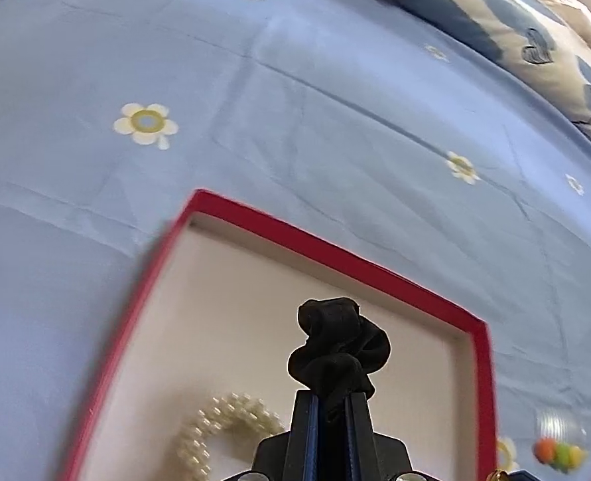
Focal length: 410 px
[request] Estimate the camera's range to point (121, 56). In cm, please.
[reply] Approx. 30.3 cm
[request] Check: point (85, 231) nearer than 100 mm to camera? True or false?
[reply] False
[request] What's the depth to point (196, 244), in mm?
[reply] Approx. 232 mm
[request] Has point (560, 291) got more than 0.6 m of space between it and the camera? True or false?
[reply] False
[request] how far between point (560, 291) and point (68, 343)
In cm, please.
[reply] Approx. 44.3 cm
